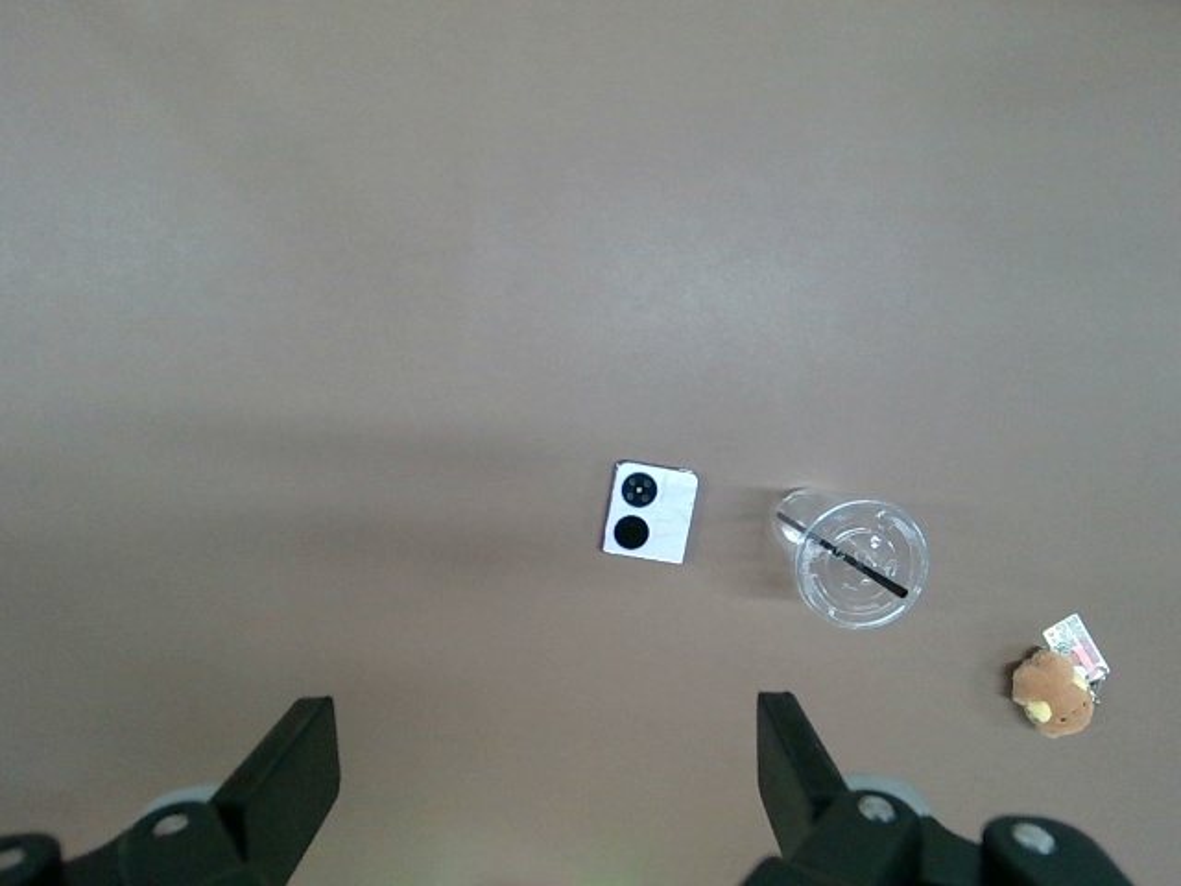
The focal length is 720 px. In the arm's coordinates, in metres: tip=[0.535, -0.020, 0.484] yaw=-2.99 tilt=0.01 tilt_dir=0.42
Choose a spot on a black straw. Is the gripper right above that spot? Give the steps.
Black straw: at (888, 582)
Spot straight below the gripper: (585, 447)
Offset right in the picture ≈ 0.218 m
Offset up in the picture ≈ -0.081 m
Picture right, in the arm's axes = (cos(yaw), sin(yaw)) = (cos(-2.99), sin(-2.99)) = (-0.989, -0.151)
Picture up, in the arm's axes = (-sin(yaw), cos(yaw)) = (0.151, -0.989)
Move = offset right * picture right + offset up * picture up = 0.218 * (-0.989, -0.151) + (-0.081) * (0.151, -0.989) = (-0.228, 0.047) m
Target = tip + move = (0.535, -0.020) + (-0.228, 0.047) = (0.307, 0.027) m
Distance to move = sqrt((-0.228)^2 + 0.047^2) = 0.233 m
Lined up (within 0.02 m)? 0.233 >= 0.02, so no
